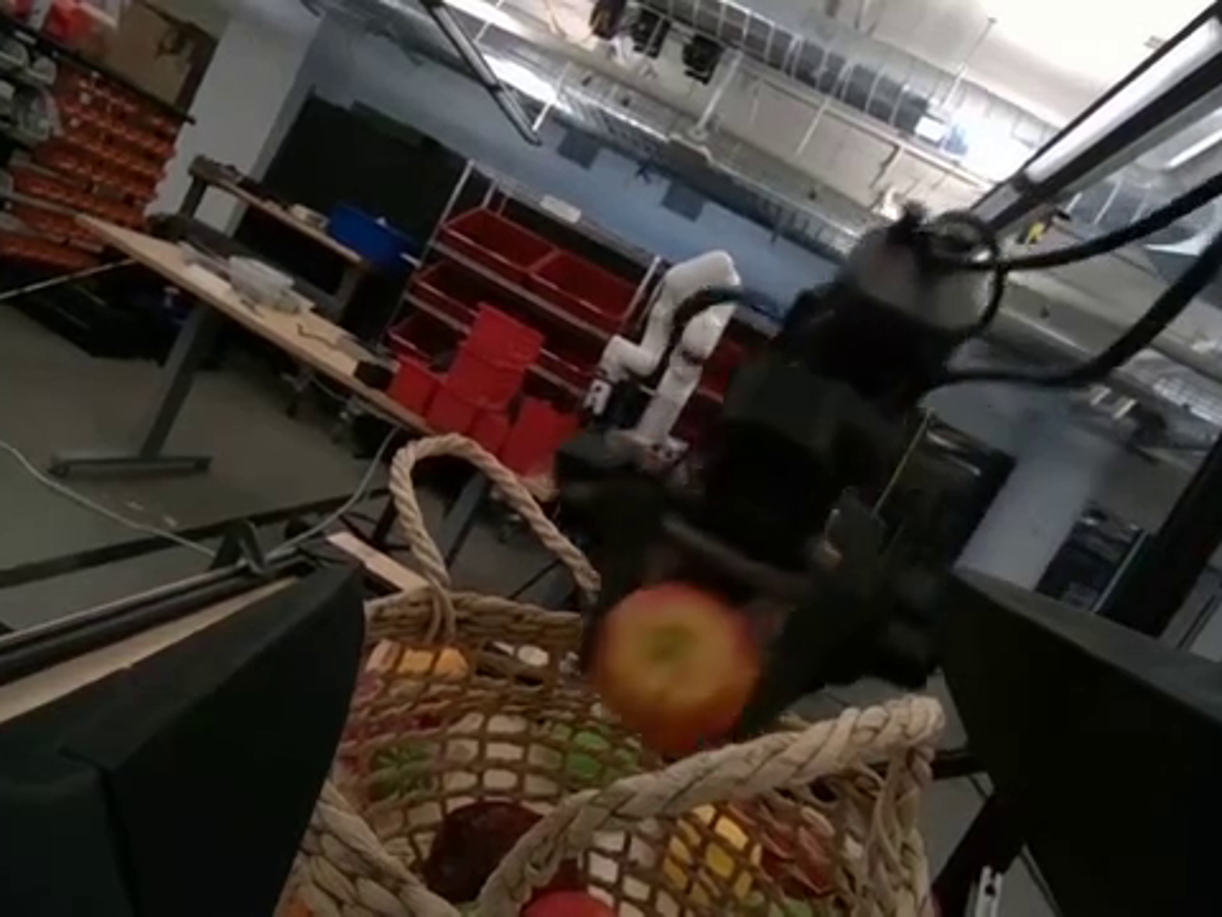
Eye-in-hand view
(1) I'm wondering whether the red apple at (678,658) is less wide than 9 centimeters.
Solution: yes
